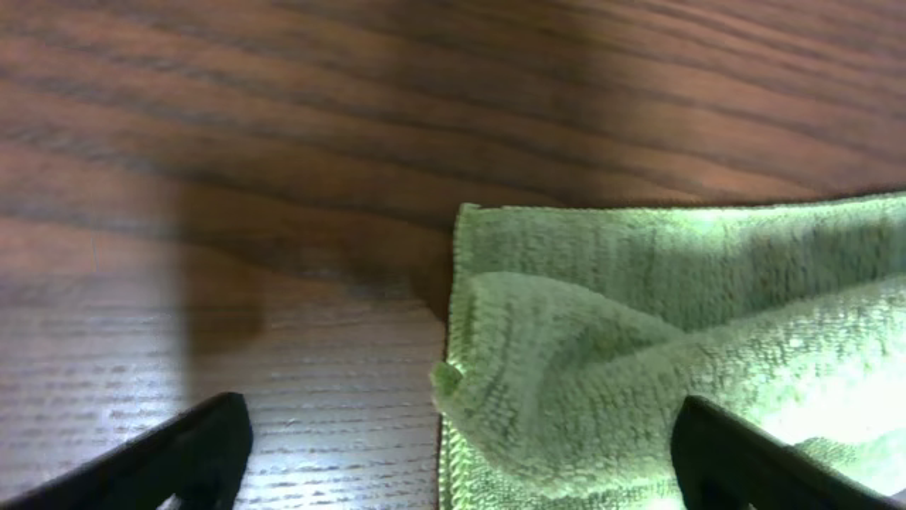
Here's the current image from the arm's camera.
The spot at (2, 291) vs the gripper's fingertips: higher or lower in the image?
Higher.
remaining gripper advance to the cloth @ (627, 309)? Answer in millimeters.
Approx. 47 millimeters.
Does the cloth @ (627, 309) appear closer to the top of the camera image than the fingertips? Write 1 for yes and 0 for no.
1.
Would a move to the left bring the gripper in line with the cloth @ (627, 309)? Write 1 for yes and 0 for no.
0
